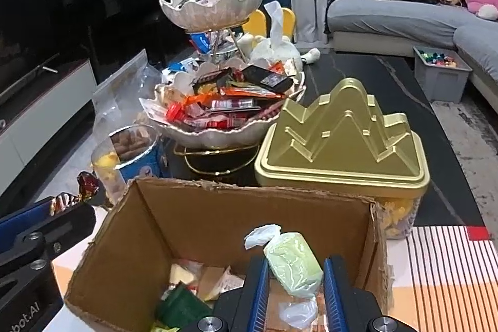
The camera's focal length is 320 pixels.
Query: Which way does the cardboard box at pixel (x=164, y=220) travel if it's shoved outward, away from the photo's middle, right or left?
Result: left
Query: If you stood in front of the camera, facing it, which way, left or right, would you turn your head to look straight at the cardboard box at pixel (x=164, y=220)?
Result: right
